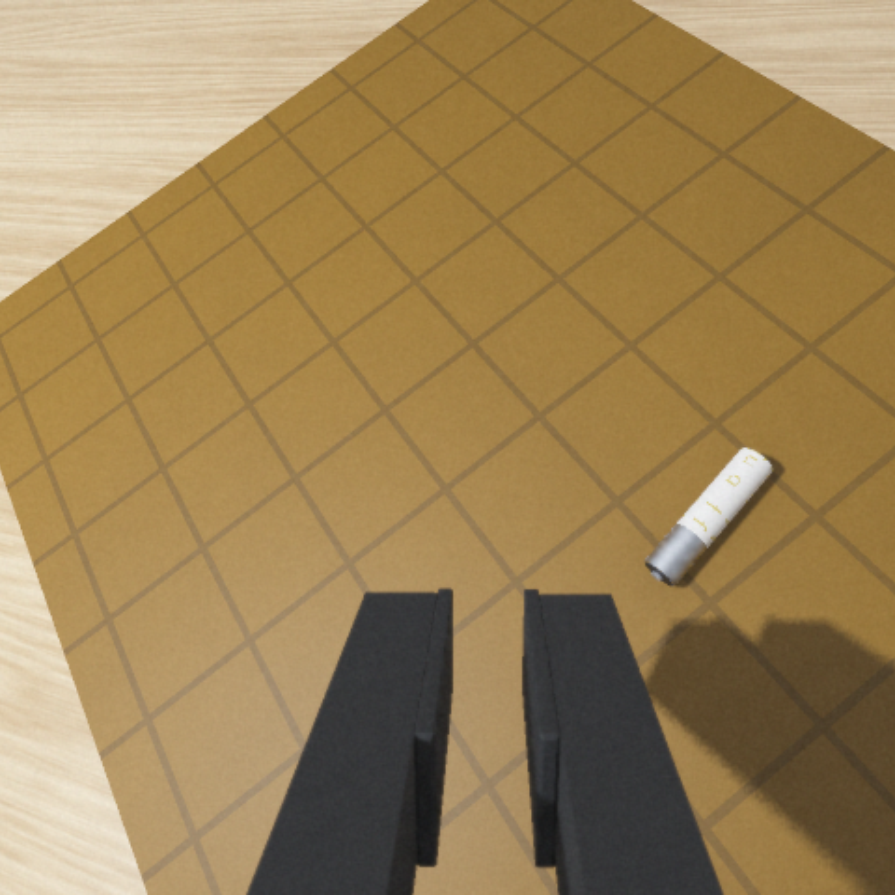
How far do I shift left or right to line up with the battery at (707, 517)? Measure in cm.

Right 6.0 centimetres

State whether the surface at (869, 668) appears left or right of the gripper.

Right

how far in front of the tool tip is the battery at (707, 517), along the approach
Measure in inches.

Roughly 2.8 inches

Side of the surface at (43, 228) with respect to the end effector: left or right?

Left

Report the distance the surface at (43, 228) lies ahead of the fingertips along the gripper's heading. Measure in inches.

Roughly 9.2 inches

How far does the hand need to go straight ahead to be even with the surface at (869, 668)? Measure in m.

Roughly 0.047 metres

